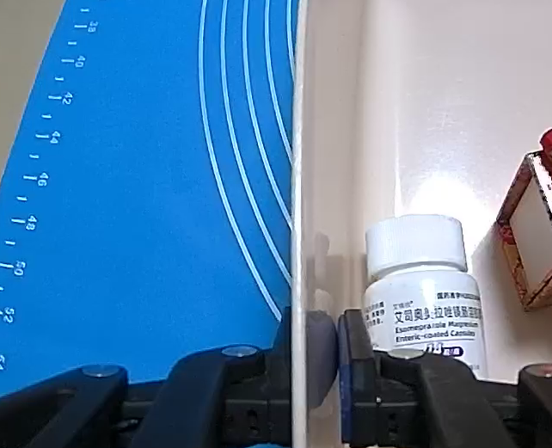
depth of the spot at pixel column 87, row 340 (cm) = 23.4
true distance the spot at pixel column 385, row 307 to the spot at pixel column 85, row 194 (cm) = 13.4
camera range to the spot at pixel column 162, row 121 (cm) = 26.4
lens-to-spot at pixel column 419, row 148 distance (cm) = 24.2
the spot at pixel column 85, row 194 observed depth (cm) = 25.6
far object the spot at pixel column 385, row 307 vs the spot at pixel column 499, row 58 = spot at pixel column 499, row 58
